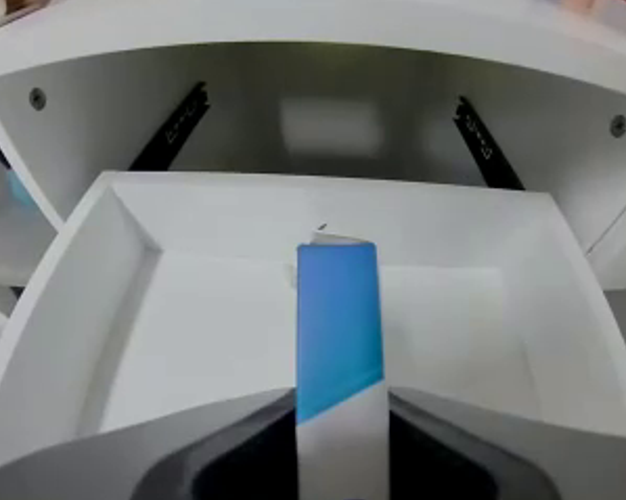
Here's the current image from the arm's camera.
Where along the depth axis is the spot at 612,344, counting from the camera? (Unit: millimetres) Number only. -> 130
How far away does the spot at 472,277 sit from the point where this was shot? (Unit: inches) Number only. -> 9.8
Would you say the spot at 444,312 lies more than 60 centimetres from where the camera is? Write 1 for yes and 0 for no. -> 0
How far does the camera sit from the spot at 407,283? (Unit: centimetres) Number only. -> 24.9
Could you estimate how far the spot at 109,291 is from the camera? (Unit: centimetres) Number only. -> 22.5
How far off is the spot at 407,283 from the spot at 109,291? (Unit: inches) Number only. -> 9.2
